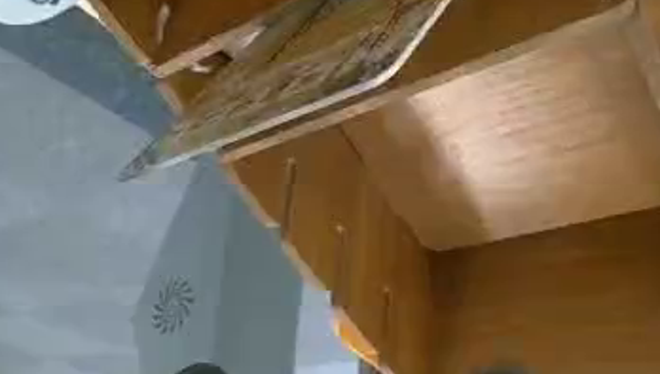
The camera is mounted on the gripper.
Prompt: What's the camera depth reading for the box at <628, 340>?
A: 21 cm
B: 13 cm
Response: A: 21 cm

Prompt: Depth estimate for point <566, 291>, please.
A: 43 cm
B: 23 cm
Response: B: 23 cm

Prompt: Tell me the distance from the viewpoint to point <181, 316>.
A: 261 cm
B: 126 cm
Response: B: 126 cm

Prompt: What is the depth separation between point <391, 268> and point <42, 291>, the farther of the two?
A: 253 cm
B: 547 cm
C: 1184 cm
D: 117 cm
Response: A: 253 cm

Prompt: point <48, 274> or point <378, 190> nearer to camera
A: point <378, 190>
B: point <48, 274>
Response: A: point <378, 190>

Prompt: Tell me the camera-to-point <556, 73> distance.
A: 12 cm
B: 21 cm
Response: B: 21 cm

